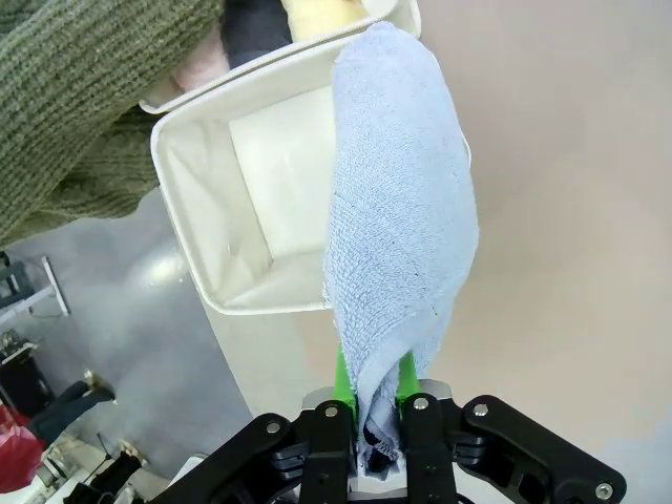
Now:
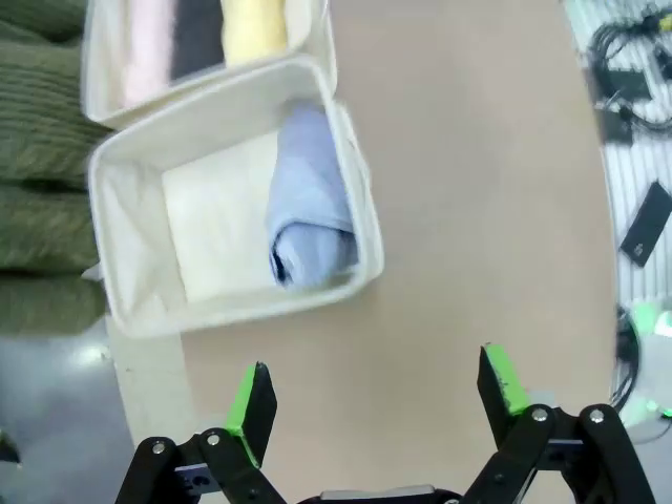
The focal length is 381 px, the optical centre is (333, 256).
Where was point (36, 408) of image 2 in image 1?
[122, 341]
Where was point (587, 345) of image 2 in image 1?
out of view
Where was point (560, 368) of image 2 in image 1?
[647, 313]
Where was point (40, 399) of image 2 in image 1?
[125, 331]
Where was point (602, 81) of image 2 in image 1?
out of view
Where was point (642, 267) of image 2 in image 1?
out of view
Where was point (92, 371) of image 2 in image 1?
[174, 295]
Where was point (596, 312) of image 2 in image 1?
out of view
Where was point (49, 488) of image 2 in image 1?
[144, 413]
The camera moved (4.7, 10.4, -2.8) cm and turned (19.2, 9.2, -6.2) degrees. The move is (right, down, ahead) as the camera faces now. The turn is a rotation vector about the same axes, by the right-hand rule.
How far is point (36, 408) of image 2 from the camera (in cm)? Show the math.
In image 1: (122, 341)
Lens distortion: too large to triangulate
Depth ~ 178.4 cm
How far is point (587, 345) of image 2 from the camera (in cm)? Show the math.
In image 1: out of view, so can't triangulate
Depth ~ 40.8 cm
